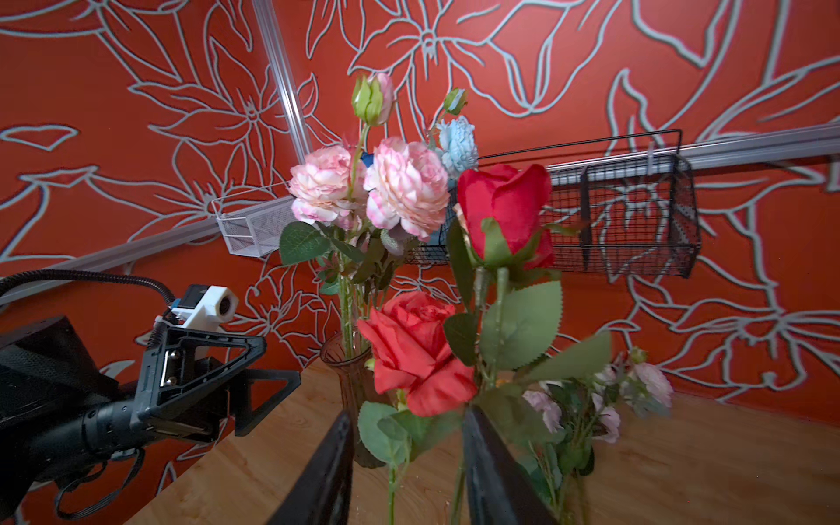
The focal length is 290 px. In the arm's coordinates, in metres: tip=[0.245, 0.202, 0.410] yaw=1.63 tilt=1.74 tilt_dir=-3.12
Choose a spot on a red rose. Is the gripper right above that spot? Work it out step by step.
Red rose: at (503, 194)
Where the gripper would land: below the image
Offset right in the image ≈ 0.065 m
Offset up in the image ≈ 0.089 m
Image right, in the arm's axes = (cos(yaw), sin(yaw)) = (cos(1.63), sin(1.63)) = (-0.059, 0.998)
Image up, in the arm's axes = (-sin(yaw), cos(yaw)) = (-0.998, -0.059)
Move = offset right × image right + offset up × image up = 0.065 × (-0.059, 0.998) + 0.089 × (-0.998, -0.059) = (-0.093, 0.060) m
New position = tip + move = (0.245, 0.202) + (-0.093, 0.060) = (0.152, 0.262) m
Distance to move = √((-0.093)² + 0.060²) = 0.111 m
Lined up (within 0.02 m)? 0.111 ≥ 0.02, so no
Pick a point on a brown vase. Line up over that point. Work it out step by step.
Brown vase: at (354, 376)
Where the gripper would land: below the image
Offset right in the image ≈ -0.137 m
Offset up in the image ≈ 0.325 m
Image right, in the arm's axes = (cos(yaw), sin(yaw)) = (cos(1.63), sin(1.63)) = (-0.059, 0.998)
Image up, in the arm's axes = (-sin(yaw), cos(yaw)) = (-0.998, -0.059)
Move = offset right × image right + offset up × image up = -0.137 × (-0.059, 0.998) + 0.325 × (-0.998, -0.059) = (-0.316, -0.156) m
New position = tip + move = (0.245, 0.202) + (-0.316, -0.156) = (-0.071, 0.046) m
Distance to move = √((-0.316)² + (-0.156)²) = 0.352 m
Already lined up (within 0.02 m)? 0.352 ≥ 0.02, so no
